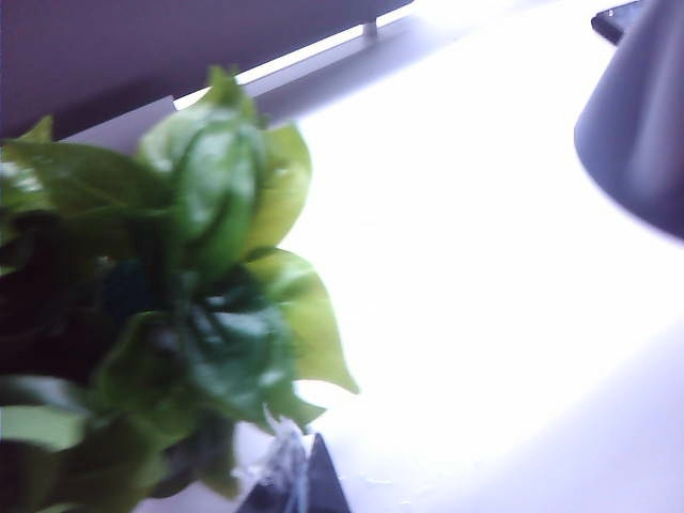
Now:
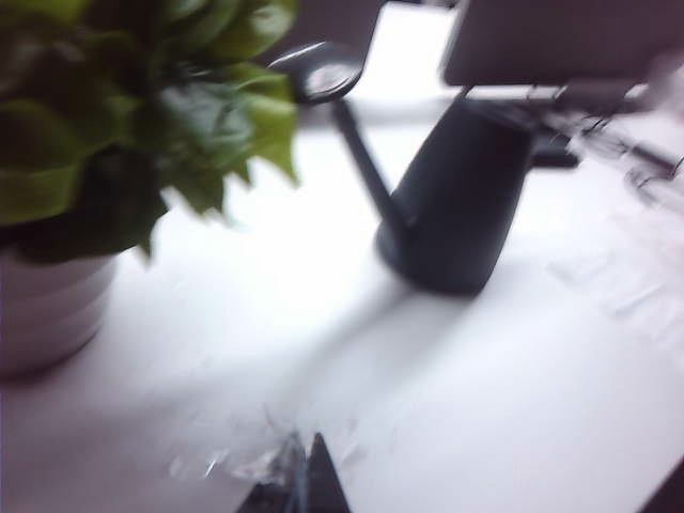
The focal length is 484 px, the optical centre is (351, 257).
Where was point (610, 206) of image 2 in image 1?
out of view
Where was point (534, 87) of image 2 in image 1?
out of view
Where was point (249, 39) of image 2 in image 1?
[273, 218]
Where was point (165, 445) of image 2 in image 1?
out of view
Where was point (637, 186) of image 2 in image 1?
out of view
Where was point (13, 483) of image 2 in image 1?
out of view
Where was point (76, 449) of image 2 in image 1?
out of view
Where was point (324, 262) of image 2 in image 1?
[418, 269]
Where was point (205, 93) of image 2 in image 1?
[240, 321]
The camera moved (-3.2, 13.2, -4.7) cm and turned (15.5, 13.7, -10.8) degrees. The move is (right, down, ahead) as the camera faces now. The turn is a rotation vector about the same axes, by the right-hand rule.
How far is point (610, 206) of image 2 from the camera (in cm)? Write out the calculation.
Match in image 1: out of view, so can't triangulate
Estimated depth ~ 78.9 cm
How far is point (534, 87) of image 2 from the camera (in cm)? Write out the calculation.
Match in image 1: out of view, so can't triangulate
Estimated depth ~ 114.0 cm
